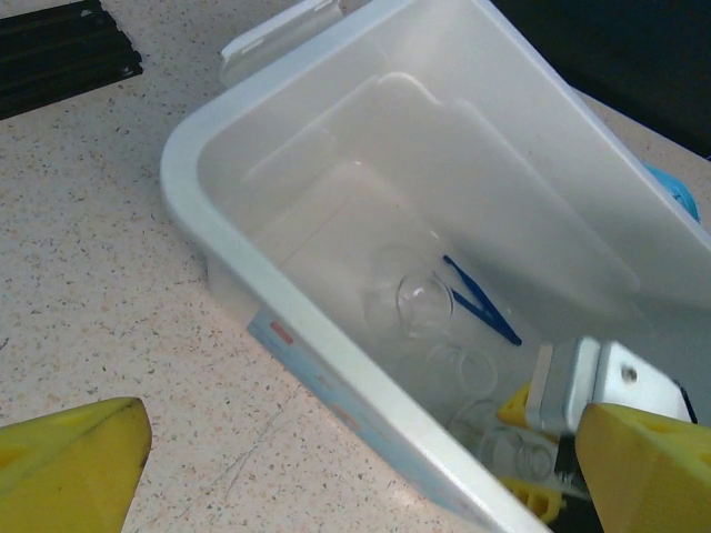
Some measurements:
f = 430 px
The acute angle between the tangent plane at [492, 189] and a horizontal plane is 87°.
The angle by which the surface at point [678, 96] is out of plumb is 2°.
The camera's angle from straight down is 28°.
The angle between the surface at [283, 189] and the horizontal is 85°.
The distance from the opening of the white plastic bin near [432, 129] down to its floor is 16.8 cm.
